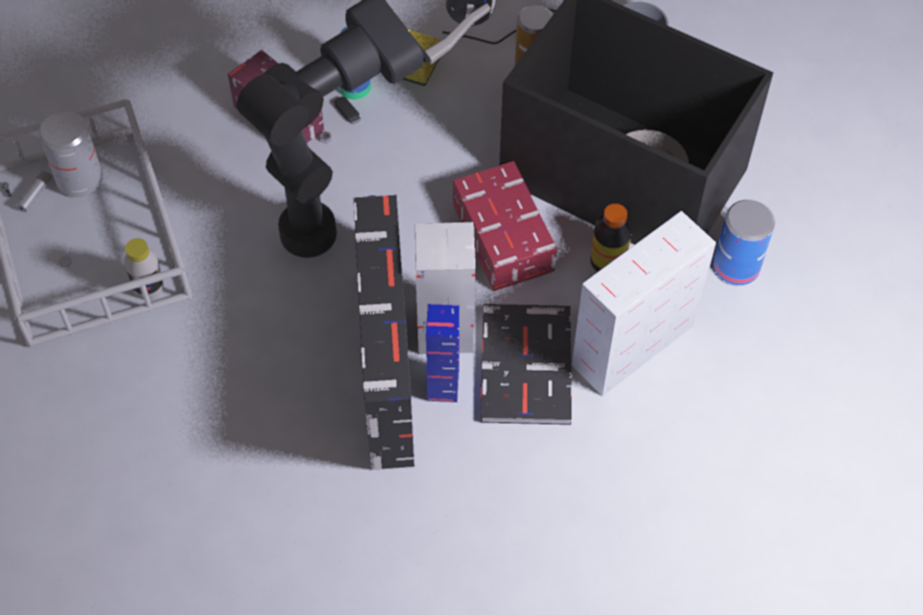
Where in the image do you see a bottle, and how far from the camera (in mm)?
(142, 266), 2095 mm

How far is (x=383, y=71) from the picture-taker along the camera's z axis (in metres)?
2.05

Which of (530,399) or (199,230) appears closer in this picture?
(530,399)

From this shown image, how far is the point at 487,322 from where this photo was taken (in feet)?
6.97

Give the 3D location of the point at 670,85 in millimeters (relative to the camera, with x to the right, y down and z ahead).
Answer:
(293, -312, 2210)

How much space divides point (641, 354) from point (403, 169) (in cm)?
46.0

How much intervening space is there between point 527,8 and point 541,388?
566 mm

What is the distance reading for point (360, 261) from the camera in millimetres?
1966

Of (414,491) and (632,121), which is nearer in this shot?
(414,491)

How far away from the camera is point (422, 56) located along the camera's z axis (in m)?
2.03

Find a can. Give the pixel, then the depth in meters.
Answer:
(70, 154), 2.157 meters

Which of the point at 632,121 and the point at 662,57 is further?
the point at 632,121

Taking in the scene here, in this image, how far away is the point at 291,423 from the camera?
2065mm

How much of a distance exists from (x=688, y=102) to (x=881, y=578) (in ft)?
2.32

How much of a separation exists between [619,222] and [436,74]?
17.32 inches

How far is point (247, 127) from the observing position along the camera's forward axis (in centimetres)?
231.2

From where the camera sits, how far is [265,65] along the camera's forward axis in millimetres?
2273

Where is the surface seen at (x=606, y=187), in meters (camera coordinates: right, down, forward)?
(0.196, -0.162, 2.138)

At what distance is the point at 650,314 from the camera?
1987 mm
